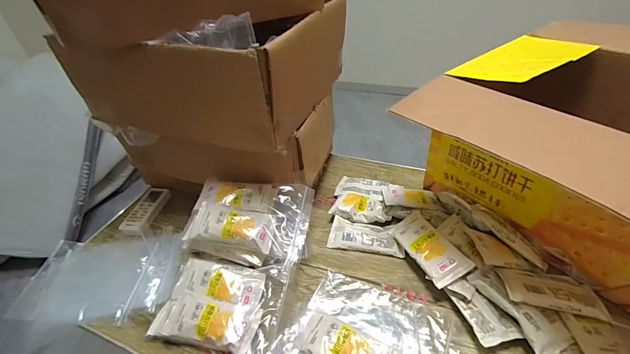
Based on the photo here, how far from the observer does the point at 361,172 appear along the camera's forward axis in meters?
0.764

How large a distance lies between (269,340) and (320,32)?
0.490 metres

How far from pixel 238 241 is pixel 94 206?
1.863m

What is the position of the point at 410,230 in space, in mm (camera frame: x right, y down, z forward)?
(166, 93, 568)

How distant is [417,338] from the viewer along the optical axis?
45.6cm

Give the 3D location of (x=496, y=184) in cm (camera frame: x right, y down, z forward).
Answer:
(30.2, 1.3, 54.7)

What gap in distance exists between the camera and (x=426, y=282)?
527 millimetres

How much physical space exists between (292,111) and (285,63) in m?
0.088

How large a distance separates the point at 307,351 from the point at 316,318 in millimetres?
50

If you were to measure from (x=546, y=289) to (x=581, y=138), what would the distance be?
0.716ft

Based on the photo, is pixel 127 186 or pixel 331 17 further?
pixel 127 186

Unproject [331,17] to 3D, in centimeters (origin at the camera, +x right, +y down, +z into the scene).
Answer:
(2.9, -27.9, 57.5)

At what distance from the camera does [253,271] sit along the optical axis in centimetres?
53.5

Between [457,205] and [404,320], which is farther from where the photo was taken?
[457,205]

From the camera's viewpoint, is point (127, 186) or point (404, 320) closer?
point (404, 320)

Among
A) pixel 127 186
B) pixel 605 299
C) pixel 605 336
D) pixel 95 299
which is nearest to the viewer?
pixel 605 336

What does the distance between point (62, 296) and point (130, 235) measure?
0.144 m

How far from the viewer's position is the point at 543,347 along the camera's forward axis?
41.7 centimetres

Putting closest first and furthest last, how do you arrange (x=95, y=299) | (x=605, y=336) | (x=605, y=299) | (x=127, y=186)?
(x=605, y=336) → (x=605, y=299) → (x=95, y=299) → (x=127, y=186)

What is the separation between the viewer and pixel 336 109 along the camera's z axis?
2426 millimetres

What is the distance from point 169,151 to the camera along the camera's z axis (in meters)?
0.611

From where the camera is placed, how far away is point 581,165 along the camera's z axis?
346 mm

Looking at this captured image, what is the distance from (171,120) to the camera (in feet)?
1.808
